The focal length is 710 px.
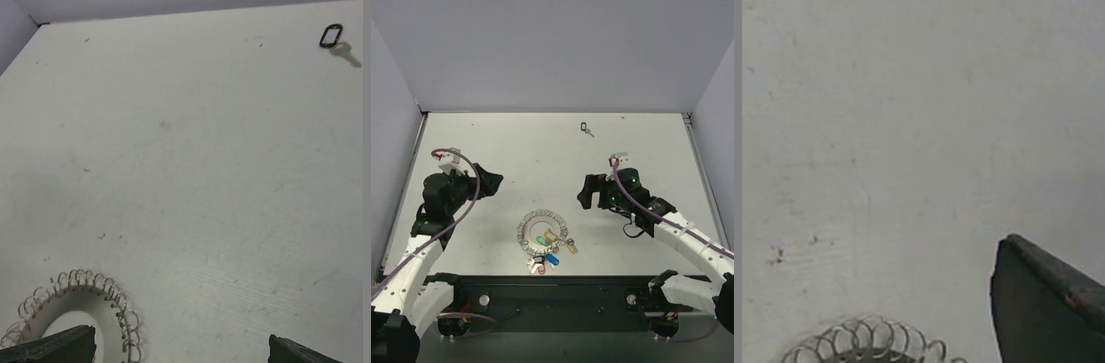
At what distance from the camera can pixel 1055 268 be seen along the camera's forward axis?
12.5cm

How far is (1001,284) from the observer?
146mm

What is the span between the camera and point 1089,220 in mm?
550

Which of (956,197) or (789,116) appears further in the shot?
(956,197)

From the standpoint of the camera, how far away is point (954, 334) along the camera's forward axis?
0.430 m

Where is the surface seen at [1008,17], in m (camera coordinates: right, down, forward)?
(0.065, -0.128, 0.566)

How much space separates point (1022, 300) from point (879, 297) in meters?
0.277

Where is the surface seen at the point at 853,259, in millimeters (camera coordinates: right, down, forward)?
(-40, 43, 397)

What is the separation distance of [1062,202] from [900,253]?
0.164 m

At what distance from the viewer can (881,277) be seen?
1.333 feet

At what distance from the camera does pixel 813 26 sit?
431 millimetres

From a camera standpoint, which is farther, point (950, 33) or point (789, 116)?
point (950, 33)

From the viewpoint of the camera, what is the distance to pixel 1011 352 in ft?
0.453

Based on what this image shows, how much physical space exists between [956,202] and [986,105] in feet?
0.288

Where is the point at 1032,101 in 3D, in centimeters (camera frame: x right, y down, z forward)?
(8.0, -6.0, 55.1)

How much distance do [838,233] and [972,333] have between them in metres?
0.107

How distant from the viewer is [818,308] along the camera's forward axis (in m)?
0.373

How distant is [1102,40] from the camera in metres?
0.645

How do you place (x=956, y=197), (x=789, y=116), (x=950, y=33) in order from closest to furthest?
1. (x=789, y=116)
2. (x=956, y=197)
3. (x=950, y=33)

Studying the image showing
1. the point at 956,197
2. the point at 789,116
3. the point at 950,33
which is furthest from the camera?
the point at 950,33

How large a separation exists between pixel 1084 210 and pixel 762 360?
293 mm

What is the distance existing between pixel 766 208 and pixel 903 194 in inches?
3.83
